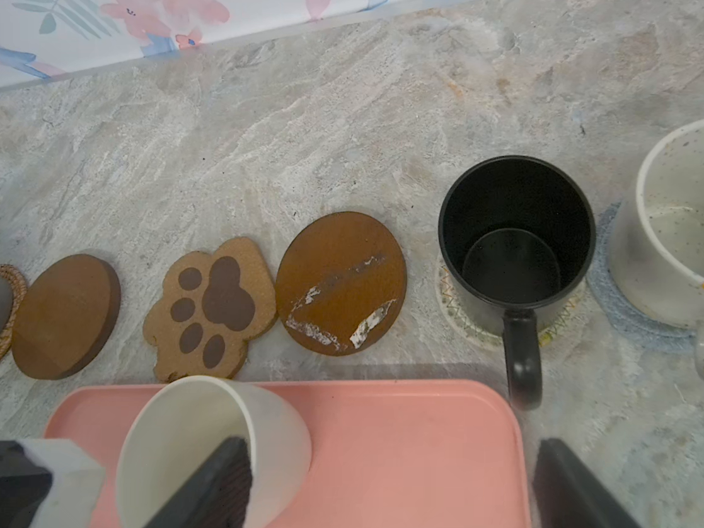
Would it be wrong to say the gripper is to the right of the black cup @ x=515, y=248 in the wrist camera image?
yes
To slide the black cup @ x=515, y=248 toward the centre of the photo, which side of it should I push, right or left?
right
